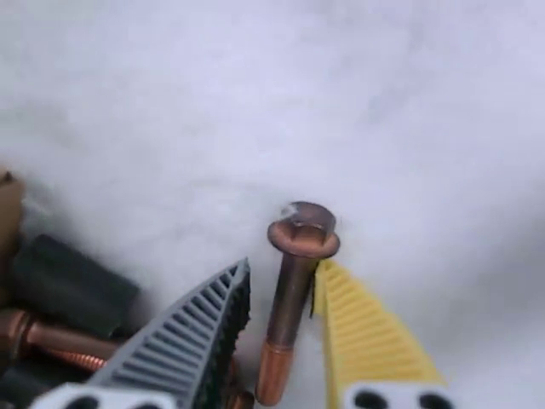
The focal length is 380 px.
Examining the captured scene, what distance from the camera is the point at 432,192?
118 millimetres

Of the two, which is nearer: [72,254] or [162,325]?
[162,325]

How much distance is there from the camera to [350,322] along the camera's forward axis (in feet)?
0.329

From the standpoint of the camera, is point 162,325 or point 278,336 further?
point 278,336

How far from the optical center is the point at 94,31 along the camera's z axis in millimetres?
113

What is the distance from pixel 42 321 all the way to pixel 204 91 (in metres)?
0.091

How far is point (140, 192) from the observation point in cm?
12.7

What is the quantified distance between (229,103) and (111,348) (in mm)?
90

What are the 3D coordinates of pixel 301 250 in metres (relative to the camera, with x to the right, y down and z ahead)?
(0.008, 0.013, 0.113)

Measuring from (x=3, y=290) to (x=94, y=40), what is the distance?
0.085 m

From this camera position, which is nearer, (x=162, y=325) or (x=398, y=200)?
(x=162, y=325)

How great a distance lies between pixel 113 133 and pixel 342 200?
0.075m

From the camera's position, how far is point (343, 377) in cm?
8.4

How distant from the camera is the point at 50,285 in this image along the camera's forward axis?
120 millimetres

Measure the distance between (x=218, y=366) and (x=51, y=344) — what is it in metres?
0.069

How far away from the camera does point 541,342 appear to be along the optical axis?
0.426 ft

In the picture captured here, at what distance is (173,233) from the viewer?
0.130 meters

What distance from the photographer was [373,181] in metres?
0.118

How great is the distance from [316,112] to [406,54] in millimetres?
29

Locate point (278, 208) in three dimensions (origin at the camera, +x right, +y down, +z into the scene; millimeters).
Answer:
(2, 1, 124)

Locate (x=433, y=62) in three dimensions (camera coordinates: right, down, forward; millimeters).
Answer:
(44, -40, 107)
